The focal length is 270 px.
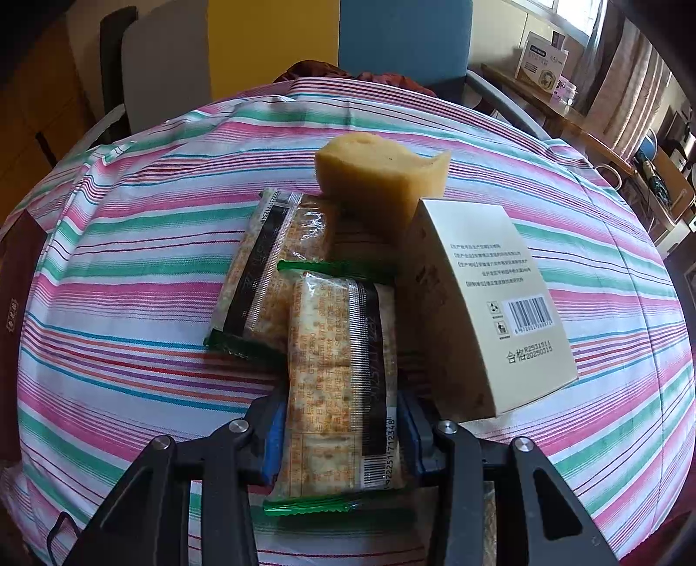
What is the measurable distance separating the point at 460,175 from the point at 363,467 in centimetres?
23.3

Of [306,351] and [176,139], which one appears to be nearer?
[306,351]

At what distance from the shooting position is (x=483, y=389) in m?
0.077

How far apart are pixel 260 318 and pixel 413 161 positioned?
0.383 ft

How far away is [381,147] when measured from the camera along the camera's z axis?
0.146 m

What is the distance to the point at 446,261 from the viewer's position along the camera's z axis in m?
0.097

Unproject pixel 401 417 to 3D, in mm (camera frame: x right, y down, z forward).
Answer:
(21, 41, 89)

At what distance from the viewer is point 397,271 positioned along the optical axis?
0.148 m

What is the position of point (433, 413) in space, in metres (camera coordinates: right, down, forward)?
(0.032, 0.039, 0.085)

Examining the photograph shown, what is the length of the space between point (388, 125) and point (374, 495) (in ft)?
1.002

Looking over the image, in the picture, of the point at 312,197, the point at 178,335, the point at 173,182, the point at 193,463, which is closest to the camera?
the point at 193,463

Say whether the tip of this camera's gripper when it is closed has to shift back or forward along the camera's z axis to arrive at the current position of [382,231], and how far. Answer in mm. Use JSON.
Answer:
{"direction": "forward", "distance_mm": 23}

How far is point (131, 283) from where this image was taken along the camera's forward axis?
138 millimetres

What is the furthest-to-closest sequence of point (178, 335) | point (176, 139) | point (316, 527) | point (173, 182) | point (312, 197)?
point (176, 139) > point (173, 182) > point (312, 197) > point (178, 335) > point (316, 527)

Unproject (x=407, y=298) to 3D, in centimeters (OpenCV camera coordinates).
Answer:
(3.5, -0.3, 14.0)

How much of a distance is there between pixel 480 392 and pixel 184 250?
0.592 feet

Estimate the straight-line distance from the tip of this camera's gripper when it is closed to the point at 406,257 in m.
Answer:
0.069

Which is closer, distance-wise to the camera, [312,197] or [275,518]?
[275,518]

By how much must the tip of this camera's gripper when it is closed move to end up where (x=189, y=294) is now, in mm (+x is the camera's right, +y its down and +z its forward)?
(-90, -42, 9)

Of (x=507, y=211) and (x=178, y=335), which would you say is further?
(x=507, y=211)

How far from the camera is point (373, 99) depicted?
23.9cm

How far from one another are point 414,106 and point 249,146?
198 millimetres

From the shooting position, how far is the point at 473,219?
10.8 cm

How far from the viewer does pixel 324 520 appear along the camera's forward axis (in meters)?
0.090

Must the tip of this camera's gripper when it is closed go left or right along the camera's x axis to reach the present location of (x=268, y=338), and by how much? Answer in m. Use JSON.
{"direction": "left", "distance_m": 0.033}

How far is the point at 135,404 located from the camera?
0.346 ft

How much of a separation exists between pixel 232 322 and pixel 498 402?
0.111 metres
